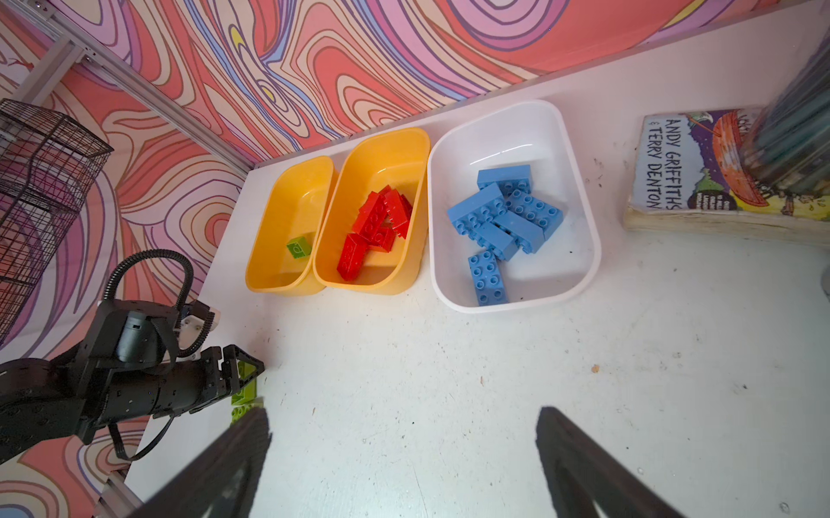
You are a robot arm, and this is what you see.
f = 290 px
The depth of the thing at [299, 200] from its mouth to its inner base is 6.2 cm.
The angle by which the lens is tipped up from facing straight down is 36°.
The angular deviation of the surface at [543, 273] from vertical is 89°.
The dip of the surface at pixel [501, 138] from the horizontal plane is 80°.
